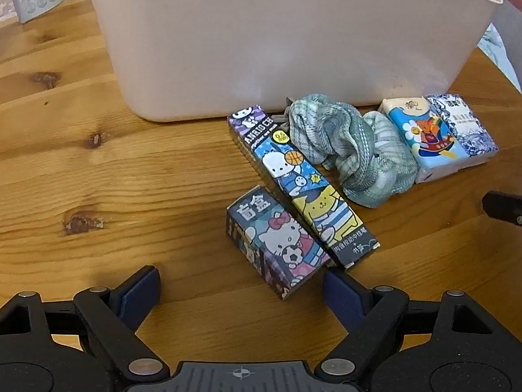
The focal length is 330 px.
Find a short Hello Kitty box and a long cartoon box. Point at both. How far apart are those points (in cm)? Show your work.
Short Hello Kitty box: pixel (272, 242), depth ≈ 15.0 cm
Long cartoon box: pixel (300, 187), depth ≈ 16.6 cm
Difference across the image ≈ 3.0 cm
Depth difference = 16.6 - 15.0 = 1.6 cm
Straight-line distance = √(difference across the image² + depth difference²) = √(3.0² + 1.6²) = 3.4 cm
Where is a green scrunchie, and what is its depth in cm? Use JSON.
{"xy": [348, 150], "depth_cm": 16.5}
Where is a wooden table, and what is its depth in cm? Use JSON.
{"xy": [25, 179], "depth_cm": 18.9}
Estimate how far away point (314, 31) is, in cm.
15.6
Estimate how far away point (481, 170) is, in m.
0.22
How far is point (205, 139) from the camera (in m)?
0.21
